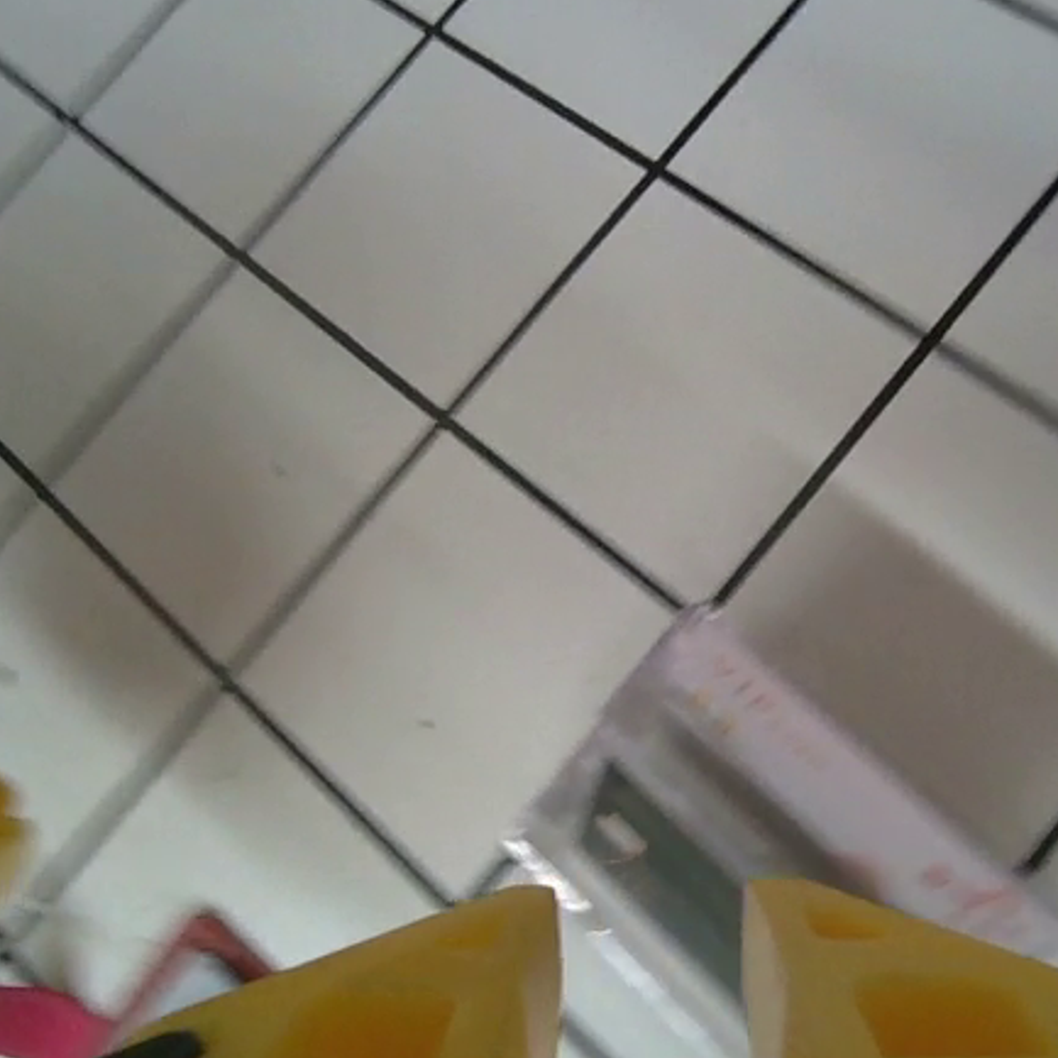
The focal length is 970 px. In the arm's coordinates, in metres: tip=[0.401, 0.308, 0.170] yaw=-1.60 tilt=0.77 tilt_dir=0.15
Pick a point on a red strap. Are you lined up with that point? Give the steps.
Red strap: pixel (40, 1029)
Spot straight below the gripper: (760, 891)
Gap right in the picture ≈ -0.201 m
Gap up in the picture ≈ -0.035 m
Picture right, in the arm's axes = (cos(yaw), sin(yaw)) = (cos(-1.60), sin(-1.60)) = (-0.029, -1.000)
Picture up, in the arm's axes = (-sin(yaw), cos(yaw)) = (1.000, -0.029)
Move = gap right × picture right + gap up × picture up = -0.201 × (-0.029, -1.000) + (-0.035) × (1.000, -0.029) = (-0.029, 0.202) m
Goal = tip + move = (0.401, 0.308) + (-0.029, 0.202) = (0.372, 0.510) m
Distance to move = √((-0.029)² + 0.202²) = 0.204 m
Lined up (within 0.02 m)? 0.204 ≥ 0.02, so no
